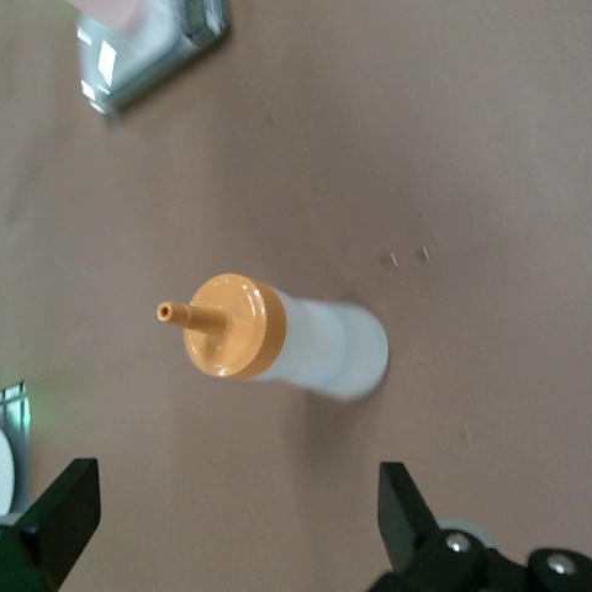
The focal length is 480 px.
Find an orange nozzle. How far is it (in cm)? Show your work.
Pixel: (201, 320)
Endpoints: (157, 313), (227, 323)
Span in pixels = √((227 - 157)² + (323 - 313)²) = 71 px
True span ≈ 3.5 cm
Distance = focal length · true span / span in pixels = 480 · 3.5 / 71 = 23.7 cm
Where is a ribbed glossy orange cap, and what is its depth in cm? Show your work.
Pixel: (234, 323)
Endpoints: (206, 282), (253, 376)
Span in pixels = √((253 - 206)² + (376 - 282)²) = 105 px
True span ≈ 5.5 cm
Distance = focal length · true span / span in pixels = 480 · 5.5 / 105 = 25.1 cm
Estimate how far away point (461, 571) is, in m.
0.095
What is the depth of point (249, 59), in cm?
48.5
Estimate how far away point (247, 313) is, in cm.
23.8
